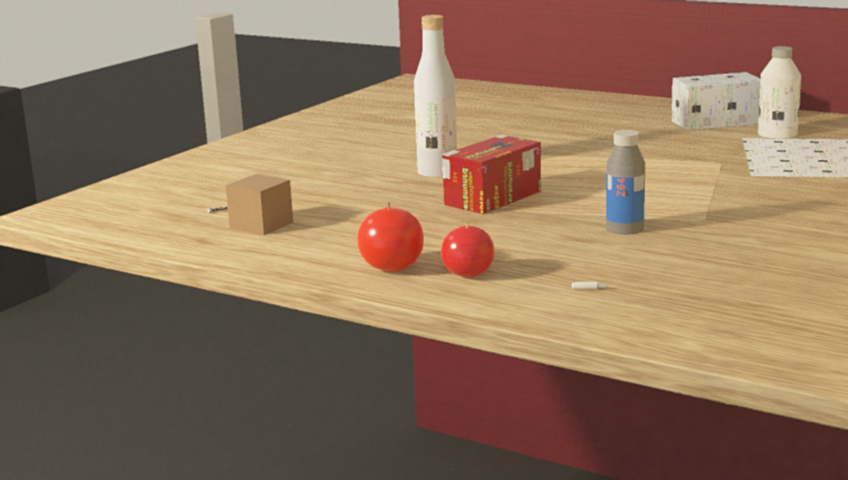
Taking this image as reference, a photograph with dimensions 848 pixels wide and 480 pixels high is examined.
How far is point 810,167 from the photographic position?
183.8 centimetres

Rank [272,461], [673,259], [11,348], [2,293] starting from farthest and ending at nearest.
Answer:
[2,293]
[11,348]
[272,461]
[673,259]

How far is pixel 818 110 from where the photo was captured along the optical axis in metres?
2.150

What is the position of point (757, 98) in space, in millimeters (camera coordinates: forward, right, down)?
(2071, 547, -232)

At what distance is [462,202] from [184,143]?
3824 mm

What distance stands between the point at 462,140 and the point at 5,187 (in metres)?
1.944

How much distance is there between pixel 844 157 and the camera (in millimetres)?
1881

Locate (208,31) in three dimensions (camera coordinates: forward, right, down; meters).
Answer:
(4.271, -0.729, -0.705)

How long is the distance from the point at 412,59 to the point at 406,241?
1.163 m

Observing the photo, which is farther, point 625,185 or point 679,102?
point 679,102

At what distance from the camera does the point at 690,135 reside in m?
2.035

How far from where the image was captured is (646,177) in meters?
1.821

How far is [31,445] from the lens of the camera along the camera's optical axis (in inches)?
111.62

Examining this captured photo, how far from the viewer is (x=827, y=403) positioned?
1.148 meters

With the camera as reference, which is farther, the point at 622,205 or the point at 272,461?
the point at 272,461

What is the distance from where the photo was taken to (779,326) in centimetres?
130.1

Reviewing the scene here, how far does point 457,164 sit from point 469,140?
1.216 ft

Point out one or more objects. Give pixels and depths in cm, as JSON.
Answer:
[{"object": "box", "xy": [716, 101], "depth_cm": 205.9}, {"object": "bottle", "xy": [434, 101], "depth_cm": 183.0}]
